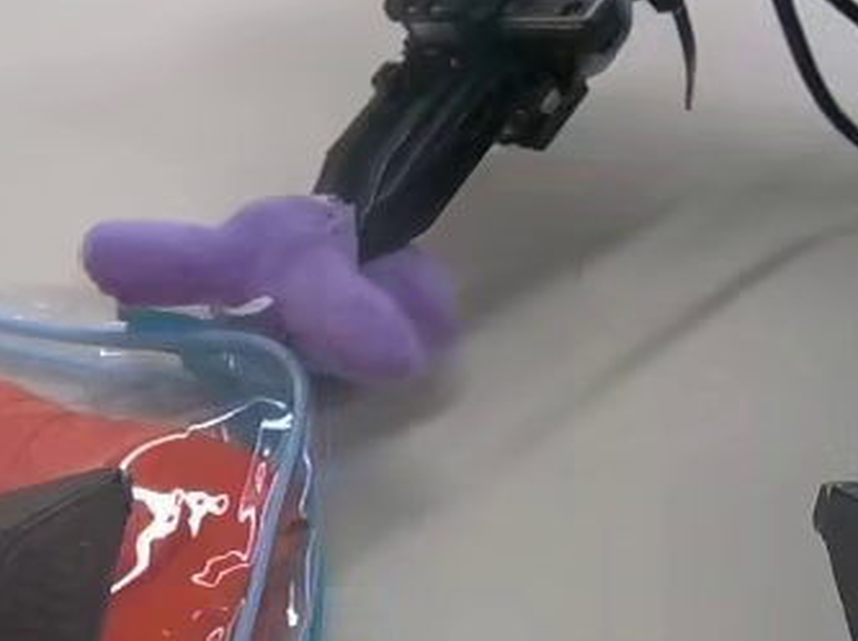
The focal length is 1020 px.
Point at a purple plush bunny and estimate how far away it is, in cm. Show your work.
Location: (282, 263)
Edge pixels: (257, 323), (301, 196)
Apparent span = sqrt((301 - 257)^2 + (323 - 196)^2) = 134 px
Actual span ≈ 3.6 cm
Depth = focal length * actual span / apparent span = 1020 * 3.6 / 134 = 27.4 cm
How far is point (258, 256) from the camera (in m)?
0.271
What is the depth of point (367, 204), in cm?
27.9
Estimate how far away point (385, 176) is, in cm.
28.1
